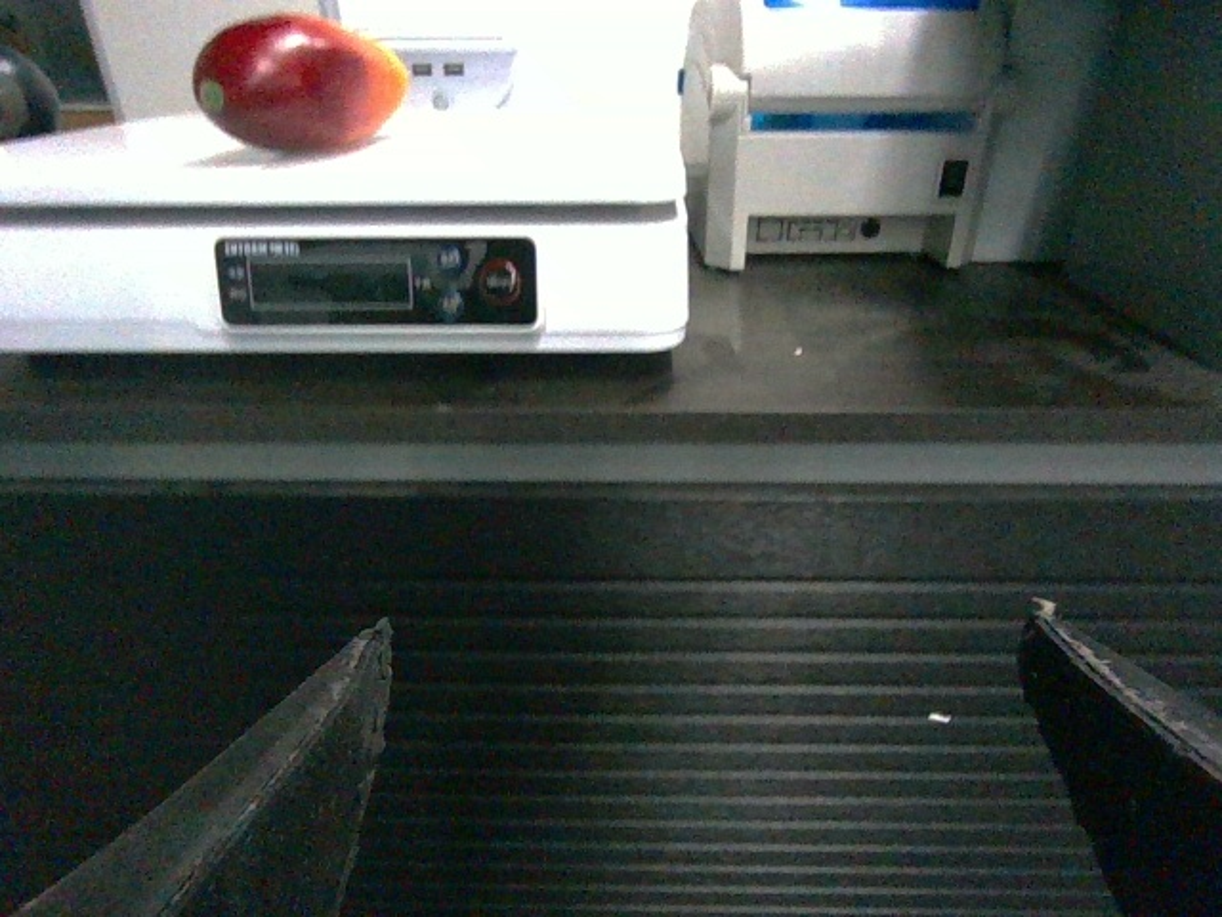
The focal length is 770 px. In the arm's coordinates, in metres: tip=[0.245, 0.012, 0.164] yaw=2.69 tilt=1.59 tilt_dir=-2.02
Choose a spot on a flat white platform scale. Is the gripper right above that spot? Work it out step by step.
Flat white platform scale: pixel (342, 251)
Where the gripper would land: below the image
Error right in the image ≈ -0.126 m
Error up in the image ≈ 0.234 m
Image right, in the arm's axes = (cos(yaw), sin(yaw)) = (cos(2.69), sin(2.69)) = (-0.900, 0.436)
Image up, in the arm's axes = (-sin(yaw), cos(yaw)) = (-0.436, -0.900)
Move = error right × image right + error up × image up = -0.126 × (-0.900, 0.436) + 0.234 × (-0.436, -0.900) = (0.011, -0.266) m
New position = tip + move = (0.245, 0.012) + (0.011, -0.266) = (0.256, -0.254) m
Distance to move = √(0.011² + (-0.266)²) = 0.266 m
Lined up (within 0.02 m)? 0.266 ≥ 0.02, so no
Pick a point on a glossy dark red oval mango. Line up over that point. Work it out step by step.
Glossy dark red oval mango: pixel (300, 83)
Where the gripper would land: below the image
Error right in the image ≈ -0.152 m
Error up in the image ≈ 0.288 m
Image right, in the arm's axes = (cos(yaw), sin(yaw)) = (cos(2.69), sin(2.69)) = (-0.900, 0.436)
Image up, in the arm's axes = (-sin(yaw), cos(yaw)) = (-0.436, -0.900)
Move = error right × image right + error up × image up = -0.152 × (-0.900, 0.436) + 0.288 × (-0.436, -0.900) = (0.011, -0.325) m
New position = tip + move = (0.245, 0.012) + (0.011, -0.325) = (0.256, -0.313) m
Distance to move = √(0.011² + (-0.325)²) = 0.325 m
Lined up already (within 0.02 m)? 0.325 ≥ 0.02, so no
